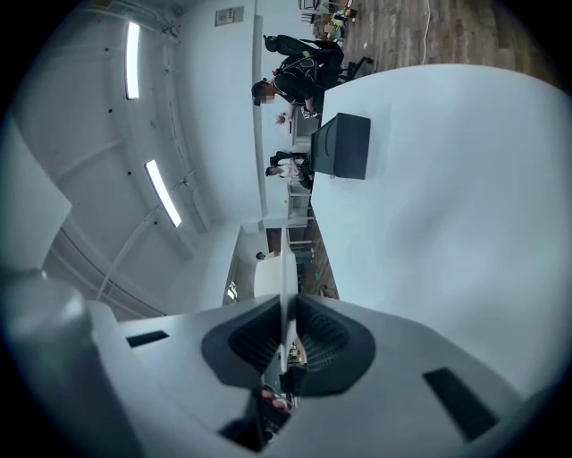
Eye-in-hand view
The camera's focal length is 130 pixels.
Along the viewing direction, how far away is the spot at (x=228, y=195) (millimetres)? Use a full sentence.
In camera coordinates, the spot at (x=228, y=195) has a depth of 3116 mm.

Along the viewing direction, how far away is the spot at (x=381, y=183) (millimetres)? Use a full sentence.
In camera coordinates, the spot at (x=381, y=183) has a depth of 221 mm.

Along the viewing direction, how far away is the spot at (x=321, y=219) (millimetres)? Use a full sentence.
In camera coordinates, the spot at (x=321, y=219) has a depth of 611 mm.

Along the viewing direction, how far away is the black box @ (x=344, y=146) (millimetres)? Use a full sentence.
In camera coordinates, the black box @ (x=344, y=146) has a depth of 237 mm.

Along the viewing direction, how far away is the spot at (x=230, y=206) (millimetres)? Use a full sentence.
In camera coordinates, the spot at (x=230, y=206) has a depth of 3322 mm.

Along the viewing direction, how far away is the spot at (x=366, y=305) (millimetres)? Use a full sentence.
In camera coordinates, the spot at (x=366, y=305) has a depth of 265 mm.

